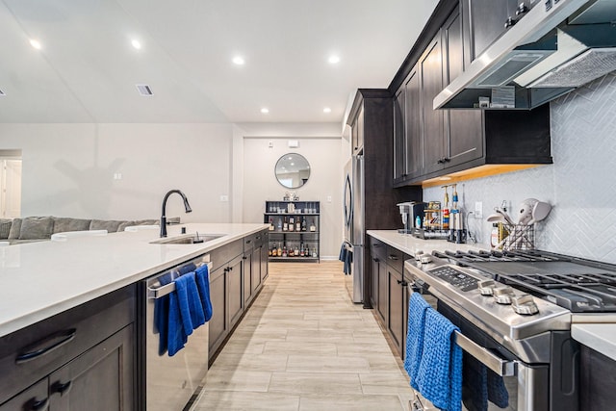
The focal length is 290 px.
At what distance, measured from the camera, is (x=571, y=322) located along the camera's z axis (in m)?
0.64

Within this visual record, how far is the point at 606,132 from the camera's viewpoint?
1155 mm

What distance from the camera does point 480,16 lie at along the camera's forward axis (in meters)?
1.32

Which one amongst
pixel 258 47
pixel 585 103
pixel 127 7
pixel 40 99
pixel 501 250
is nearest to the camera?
pixel 585 103

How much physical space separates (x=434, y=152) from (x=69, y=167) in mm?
7320

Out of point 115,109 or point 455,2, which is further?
point 115,109

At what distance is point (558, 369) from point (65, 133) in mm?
8284

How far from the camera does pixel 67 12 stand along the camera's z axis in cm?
382

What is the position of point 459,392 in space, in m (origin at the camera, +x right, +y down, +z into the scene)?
(0.47, 0.58, 0.88)

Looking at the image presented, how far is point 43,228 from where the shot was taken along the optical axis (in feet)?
16.9

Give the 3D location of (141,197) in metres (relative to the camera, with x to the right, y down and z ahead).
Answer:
(-3.56, -0.16, 6.10)

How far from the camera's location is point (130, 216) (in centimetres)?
609

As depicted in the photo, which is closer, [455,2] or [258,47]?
[455,2]

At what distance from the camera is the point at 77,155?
6180 millimetres

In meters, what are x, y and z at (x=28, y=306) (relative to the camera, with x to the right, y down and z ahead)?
(-0.66, 0.24, 0.68)

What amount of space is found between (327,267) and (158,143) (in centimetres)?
442

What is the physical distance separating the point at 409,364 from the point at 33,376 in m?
1.20

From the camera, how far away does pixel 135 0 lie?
2.32 metres

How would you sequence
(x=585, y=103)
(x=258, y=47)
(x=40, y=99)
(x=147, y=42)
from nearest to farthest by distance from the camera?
(x=585, y=103), (x=258, y=47), (x=147, y=42), (x=40, y=99)

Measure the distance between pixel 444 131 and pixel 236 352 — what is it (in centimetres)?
222

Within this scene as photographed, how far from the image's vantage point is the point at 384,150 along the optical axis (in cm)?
324

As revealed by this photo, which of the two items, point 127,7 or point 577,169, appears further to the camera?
point 127,7

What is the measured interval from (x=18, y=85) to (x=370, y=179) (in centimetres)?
666
